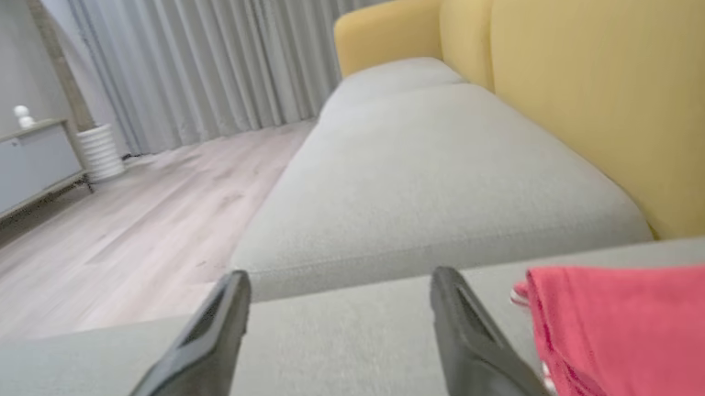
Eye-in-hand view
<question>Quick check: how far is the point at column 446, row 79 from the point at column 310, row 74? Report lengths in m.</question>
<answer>My estimate is 2.16 m.</answer>
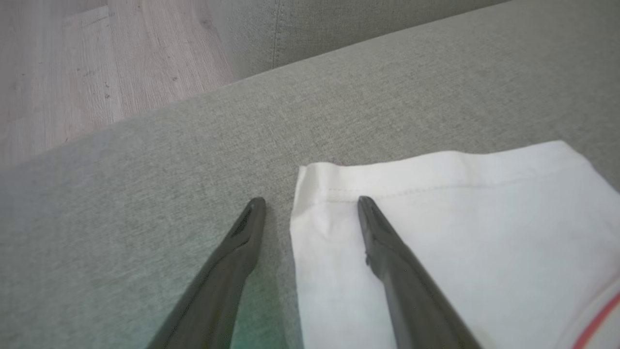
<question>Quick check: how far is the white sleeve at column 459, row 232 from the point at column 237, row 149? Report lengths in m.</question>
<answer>My estimate is 0.11 m.</answer>
